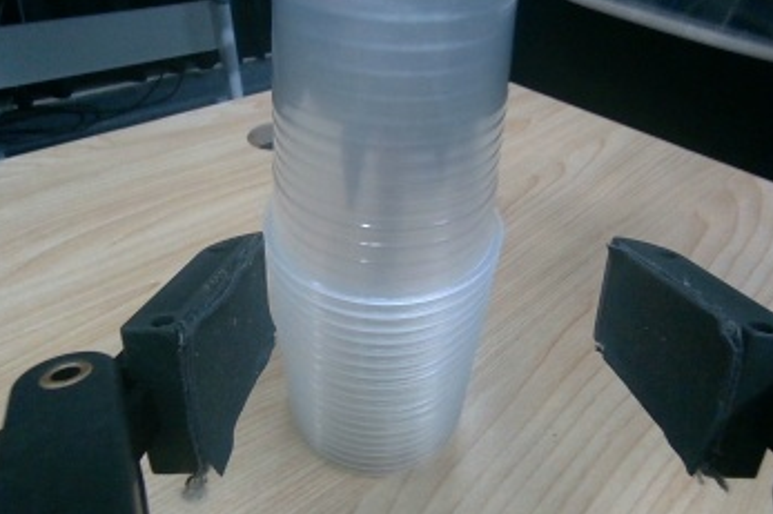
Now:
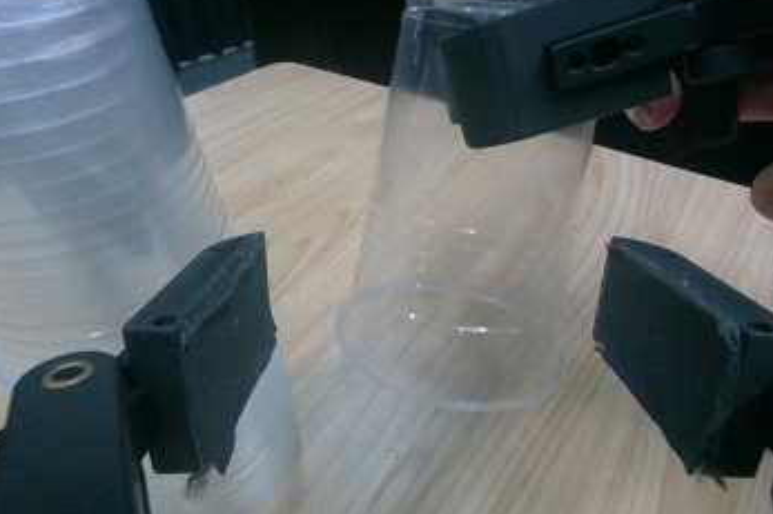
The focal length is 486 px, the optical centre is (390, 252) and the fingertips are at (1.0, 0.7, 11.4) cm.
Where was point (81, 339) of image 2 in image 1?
[354, 247]
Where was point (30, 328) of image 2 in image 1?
[310, 212]
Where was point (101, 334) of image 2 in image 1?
[367, 245]
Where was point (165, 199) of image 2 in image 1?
[473, 142]
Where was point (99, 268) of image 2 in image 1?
[394, 186]
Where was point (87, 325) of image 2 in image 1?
[359, 232]
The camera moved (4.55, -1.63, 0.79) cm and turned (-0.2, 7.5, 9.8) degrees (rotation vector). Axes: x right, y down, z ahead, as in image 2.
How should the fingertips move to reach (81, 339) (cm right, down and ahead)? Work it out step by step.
Match in image 1: (354, 247)
Lens distortion: small
Without the rotation = (354, 247) rotated by (0.2, -7.5, -9.8) degrees = (289, 257)
Shift in x = 289 − 81 = 208 px
Pixels from centre = 289 − 390 = -101 px
Depth = (focal length × move right − pixels from centre × move ahead) / shift = (486 × 4.55 − (-101) × 0.79) / 208 = (2211.3 − (-79.79)) / 208 = 2291.09 / 208 = 11.0 cm
Right of the camera = (x − centre x) × depth / focal length = (81 − 390) × 11.0 / 486 = -7.0 cm
Down from the camera = (y − centre y) × depth / focal length = (339 − 252) × 11.0 / 486 = 2.0 cm
Offset = (right, down, depth) − fingertips = (-7.0, 2.0, 11.0) − (1.0, 0.7, 11.4) = (-8.0, 1.3, -0.4) cm
Between the fingers? no
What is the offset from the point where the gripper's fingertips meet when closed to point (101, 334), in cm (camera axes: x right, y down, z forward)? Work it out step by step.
Match in image 1: (367, 245)
Lens distortion: small
Without the rotation = (367, 245) rotated by (0.2, -7.5, -9.8) degrees = (302, 253)
Shift in x = 302 − 101 = 201 px
Pixels from centre = 302 − 390 = -88 px
Depth = (focal length × move right − pixels from centre × move ahead) / shift = (486 × 4.55 − (-88) × 0.79) / 201 = (2211.3 − (-69.52)) / 201 = 2280.82 / 201 = 11.3 cm
Right of the camera = (x − centre x) × depth / focal length = (101 − 390) × 11.3 / 486 = -6.7 cm
Down from the camera = (y − centre y) × depth / focal length = (334 − 252) × 11.3 / 486 = 1.9 cm
Offset = (right, down, depth) − fingertips = (-6.7, 1.9, 11.3) − (1.0, 0.7, 11.4) = (-7.7, 1.2, -0.1) cm
Between the fingers? no
